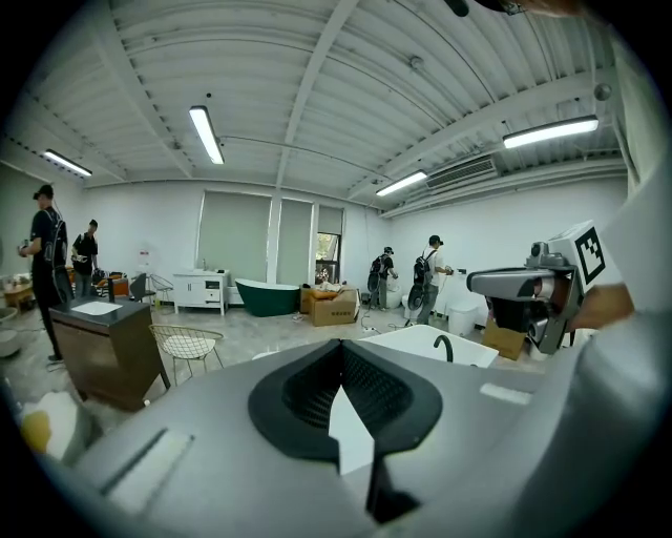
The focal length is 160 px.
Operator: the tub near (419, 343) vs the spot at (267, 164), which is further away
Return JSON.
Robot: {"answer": "spot at (267, 164)"}
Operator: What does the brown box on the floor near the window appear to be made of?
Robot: It appears to be made of cardboard.
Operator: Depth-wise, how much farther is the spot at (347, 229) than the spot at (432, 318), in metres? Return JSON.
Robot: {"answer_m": 0.99}
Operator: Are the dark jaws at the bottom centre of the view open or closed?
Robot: They look slightly open
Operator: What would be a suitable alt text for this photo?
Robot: Fisheye view from a gripper of a bright white room where several people wearing backpacks stand among furniture and bathroom fixtures.
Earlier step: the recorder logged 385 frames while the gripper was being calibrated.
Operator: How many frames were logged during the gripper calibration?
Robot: The recorder logged 385 frames during calibration.
